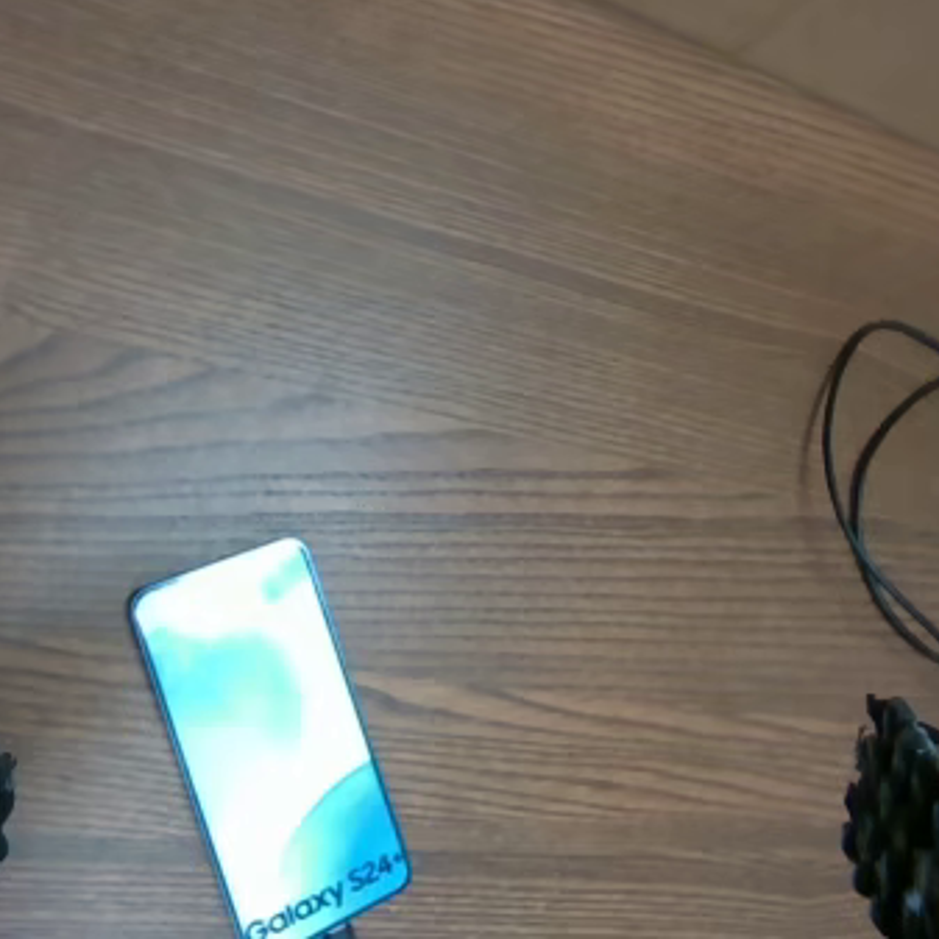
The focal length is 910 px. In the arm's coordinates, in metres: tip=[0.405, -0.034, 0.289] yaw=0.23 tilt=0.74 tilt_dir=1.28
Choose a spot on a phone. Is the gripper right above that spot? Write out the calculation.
Phone: pixel (232, 622)
Where the gripper would land: (124, 631)
Error right in the image ≈ 0.041 m
Error up in the image ≈ 0.004 m
Image right, in the arm's axes = (cos(yaw), sin(yaw)) = (cos(0.23), sin(0.23)) = (0.974, 0.228)
Image up, in the arm's axes = (-sin(yaw), cos(yaw)) = (-0.228, 0.974)
Move = error right × image right + error up × image up = 0.041 × (0.974, 0.228) + 0.004 × (-0.228, 0.974) = (0.039, 0.013) m
New position = tip + move = (0.405, -0.034) + (0.039, 0.013) = (0.444, -0.021) m
Distance to move = √(0.039² + 0.013²) = 0.041 m
Lined up (within 0.02 m)? 0.041 ≥ 0.02, so no
